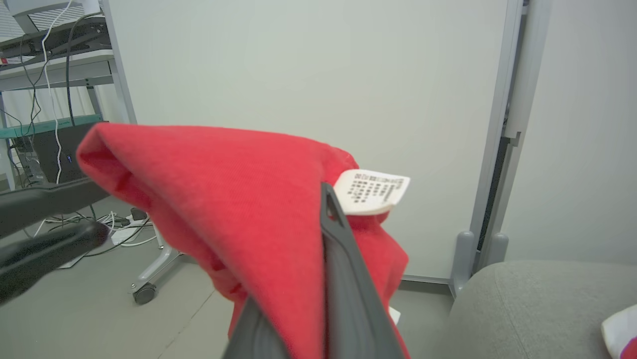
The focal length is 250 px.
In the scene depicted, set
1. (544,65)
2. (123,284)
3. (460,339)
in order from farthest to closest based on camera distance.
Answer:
(123,284)
(544,65)
(460,339)

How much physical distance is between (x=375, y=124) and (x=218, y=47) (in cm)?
43.3

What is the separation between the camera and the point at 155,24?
61.4 cm

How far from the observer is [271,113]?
63.2cm

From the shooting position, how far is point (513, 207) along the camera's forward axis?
0.584 m

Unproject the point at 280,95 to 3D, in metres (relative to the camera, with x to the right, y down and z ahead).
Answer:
(-0.087, -0.205, 0.610)

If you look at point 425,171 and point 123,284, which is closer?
point 425,171

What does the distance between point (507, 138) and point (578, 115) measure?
139mm

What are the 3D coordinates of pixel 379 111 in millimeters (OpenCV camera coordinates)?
(150, -156, 572)

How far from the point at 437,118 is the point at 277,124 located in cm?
38.6

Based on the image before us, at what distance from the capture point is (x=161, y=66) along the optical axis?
0.651 metres

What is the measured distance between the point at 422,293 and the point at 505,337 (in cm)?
51.0

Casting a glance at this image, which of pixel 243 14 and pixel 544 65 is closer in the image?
pixel 544 65

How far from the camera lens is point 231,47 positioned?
0.594 metres

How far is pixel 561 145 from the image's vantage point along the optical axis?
20.08 inches

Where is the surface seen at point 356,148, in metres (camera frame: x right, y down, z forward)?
(0.103, -0.073, 0.616)

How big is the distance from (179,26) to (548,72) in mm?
843

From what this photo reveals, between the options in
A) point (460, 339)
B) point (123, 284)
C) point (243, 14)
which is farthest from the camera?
point (123, 284)

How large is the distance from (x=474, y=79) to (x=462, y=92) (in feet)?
0.108

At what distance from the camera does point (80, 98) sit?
1639 millimetres

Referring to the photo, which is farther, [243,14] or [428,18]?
[243,14]

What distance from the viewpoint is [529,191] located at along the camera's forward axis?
0.561 metres

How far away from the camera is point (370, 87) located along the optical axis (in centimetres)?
55.7
